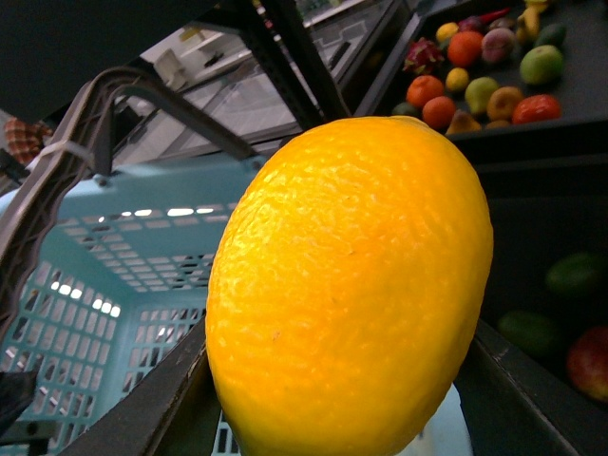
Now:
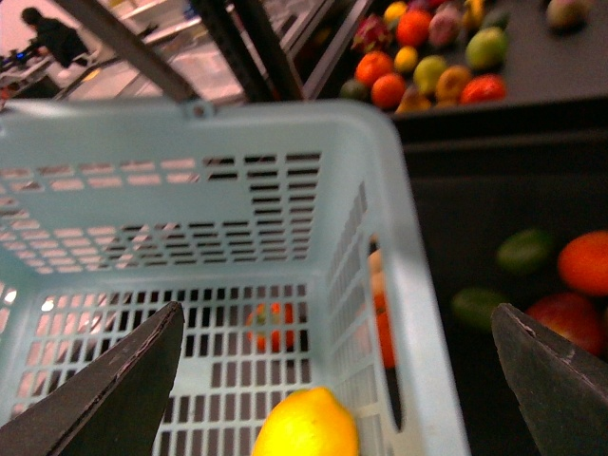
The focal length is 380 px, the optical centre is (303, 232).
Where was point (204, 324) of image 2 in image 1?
hidden
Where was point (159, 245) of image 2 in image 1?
hidden
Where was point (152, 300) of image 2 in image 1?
hidden
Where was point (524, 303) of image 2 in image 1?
[574, 330]
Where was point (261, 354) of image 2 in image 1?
hidden
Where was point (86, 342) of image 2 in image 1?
[166, 349]
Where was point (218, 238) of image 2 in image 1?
hidden
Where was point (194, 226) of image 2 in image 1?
hidden
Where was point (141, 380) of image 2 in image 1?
on the gripper
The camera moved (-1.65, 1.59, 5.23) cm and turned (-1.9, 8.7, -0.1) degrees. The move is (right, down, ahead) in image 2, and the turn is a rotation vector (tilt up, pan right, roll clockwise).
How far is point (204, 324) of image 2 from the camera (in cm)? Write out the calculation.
Match in image 1: hidden, so can't triangulate
Depth by eye ≈ 38.5 cm
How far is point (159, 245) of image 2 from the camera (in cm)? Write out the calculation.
Match in image 1: hidden, so can't triangulate
Depth by eye ≈ 34.7 cm
